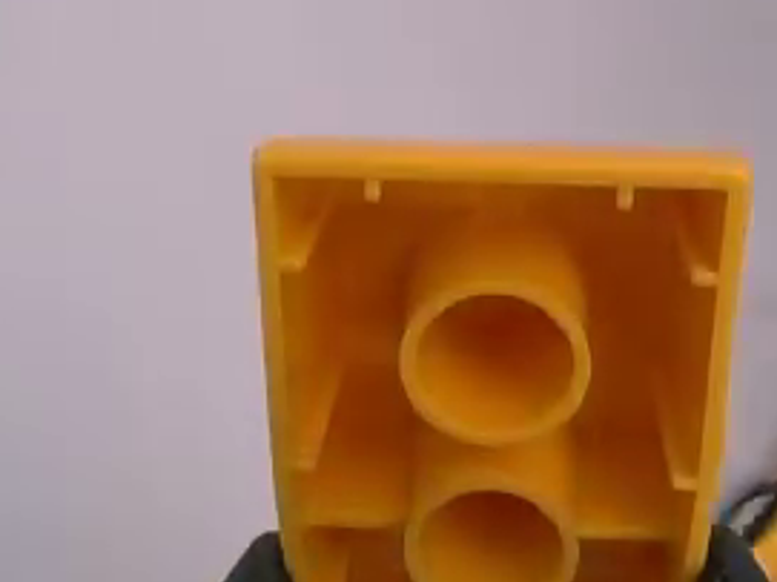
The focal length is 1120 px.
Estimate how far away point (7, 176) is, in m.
0.27
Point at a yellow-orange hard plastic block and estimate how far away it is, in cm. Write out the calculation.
Position in the image: (500, 322)
Opposite edges: (278, 499), (708, 511)
Size in the image = √((708 − 278)² + (511 − 499)²) = 430 px
Physical size ≈ 3.3 cm
Distance = focal length × physical size / size in the image = 1120 × 3.3 / 430 = 8.6 cm
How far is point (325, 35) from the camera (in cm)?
30.0
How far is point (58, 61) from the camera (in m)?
0.28
